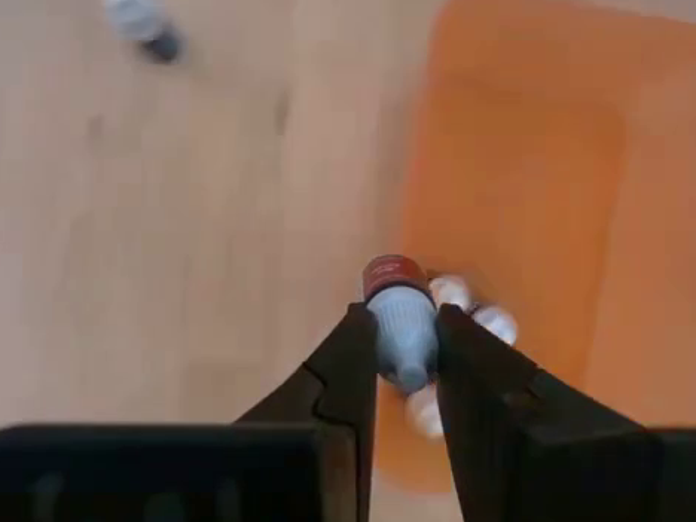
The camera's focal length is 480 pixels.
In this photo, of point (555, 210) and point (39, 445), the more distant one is point (555, 210).
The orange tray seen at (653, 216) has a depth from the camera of 0.242 m.
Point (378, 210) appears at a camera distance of 0.236 m.
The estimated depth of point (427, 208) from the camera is 0.237 m.
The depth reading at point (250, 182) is 0.233 m.
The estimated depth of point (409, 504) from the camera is 0.245 m.
